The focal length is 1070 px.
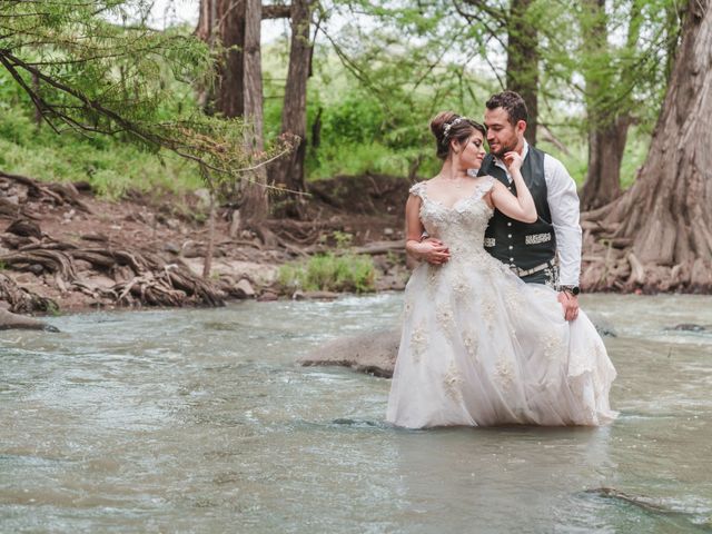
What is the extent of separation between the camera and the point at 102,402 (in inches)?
305

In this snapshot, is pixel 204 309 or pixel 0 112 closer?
pixel 204 309

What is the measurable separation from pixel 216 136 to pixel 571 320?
4.55m

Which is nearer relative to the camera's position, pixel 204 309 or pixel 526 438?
pixel 526 438

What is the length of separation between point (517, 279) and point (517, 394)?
0.75 m

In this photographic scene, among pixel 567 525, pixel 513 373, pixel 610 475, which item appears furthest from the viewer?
pixel 513 373

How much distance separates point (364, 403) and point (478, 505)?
3079mm

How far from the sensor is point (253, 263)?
1831cm

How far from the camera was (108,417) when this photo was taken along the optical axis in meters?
7.14

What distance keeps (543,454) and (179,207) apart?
604 inches

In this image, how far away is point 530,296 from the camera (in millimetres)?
6934

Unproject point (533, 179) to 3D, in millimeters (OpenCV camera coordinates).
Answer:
(1142, -562, 6871)

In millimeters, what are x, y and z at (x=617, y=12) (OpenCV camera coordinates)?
(5552, -5387, 22625)

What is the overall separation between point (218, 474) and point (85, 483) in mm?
681

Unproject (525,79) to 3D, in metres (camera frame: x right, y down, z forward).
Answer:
(3.61, -3.99, 22.72)

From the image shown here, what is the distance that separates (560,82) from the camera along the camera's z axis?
2452 centimetres

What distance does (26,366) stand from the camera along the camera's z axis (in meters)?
9.27

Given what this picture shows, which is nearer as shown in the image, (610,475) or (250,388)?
(610,475)

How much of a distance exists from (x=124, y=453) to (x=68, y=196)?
43.2 feet

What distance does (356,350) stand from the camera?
992 cm

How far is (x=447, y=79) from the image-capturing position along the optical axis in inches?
930

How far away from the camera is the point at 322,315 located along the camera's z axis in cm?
1456

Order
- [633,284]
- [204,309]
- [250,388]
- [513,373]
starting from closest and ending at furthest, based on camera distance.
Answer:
[513,373] → [250,388] → [204,309] → [633,284]
